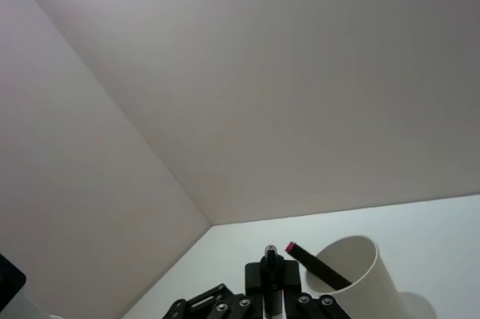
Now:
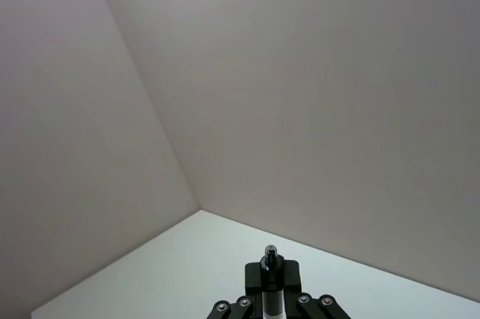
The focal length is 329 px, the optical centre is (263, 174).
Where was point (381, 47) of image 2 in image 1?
[325, 15]
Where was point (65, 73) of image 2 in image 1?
[63, 130]
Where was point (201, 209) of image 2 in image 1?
[213, 225]
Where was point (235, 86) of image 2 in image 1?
[218, 93]
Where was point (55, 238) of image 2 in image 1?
[87, 282]
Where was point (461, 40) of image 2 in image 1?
out of view
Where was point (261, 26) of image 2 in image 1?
[228, 33]
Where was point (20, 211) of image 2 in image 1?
[50, 264]
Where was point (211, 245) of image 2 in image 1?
[233, 246]
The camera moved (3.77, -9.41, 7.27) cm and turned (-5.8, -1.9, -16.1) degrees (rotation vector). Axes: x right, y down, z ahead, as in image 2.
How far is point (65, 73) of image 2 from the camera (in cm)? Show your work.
Match in image 1: (63, 130)
Lens distortion: small
Without the rotation = (63, 130) rotated by (5.8, 1.9, 16.1) degrees = (97, 44)
Disparity in x = 97 - 65 = 32 px
Pixels from centre = 97 - 263 = -166 px
Depth = (focal length * move right - pixels from centre * move ahead) / disparity = (329 * 3.77 - (-166) * 7.27) / 32 = (1240.33 - (-1206.82)) / 32 = 2447.15 / 32 = 76.5 cm
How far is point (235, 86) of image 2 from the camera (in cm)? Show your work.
Match in image 1: (218, 93)
Lens distortion: small
Without the rotation = (218, 93) rotated by (5.8, 1.9, 16.1) degrees = (257, 49)
Disparity in y = 49 - 86 = -37 px
Pixels from centre = 49 - 174 = -125 px
Depth = (focal length * move down - pixels from centre * move ahead) / disparity = (329 * (-9.41) - (-125) * 7.27) / (-37) = (-3095.89 - (-908.75)) / (-37) = -2187.14 / (-37) = 59.1 cm
